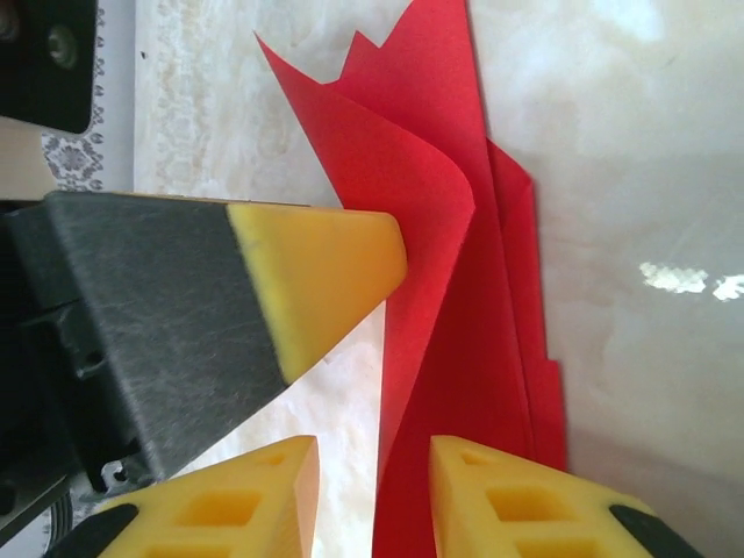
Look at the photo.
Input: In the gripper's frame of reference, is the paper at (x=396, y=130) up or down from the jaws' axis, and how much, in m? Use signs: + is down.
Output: -0.056
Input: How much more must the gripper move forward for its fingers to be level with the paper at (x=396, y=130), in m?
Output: 0.061
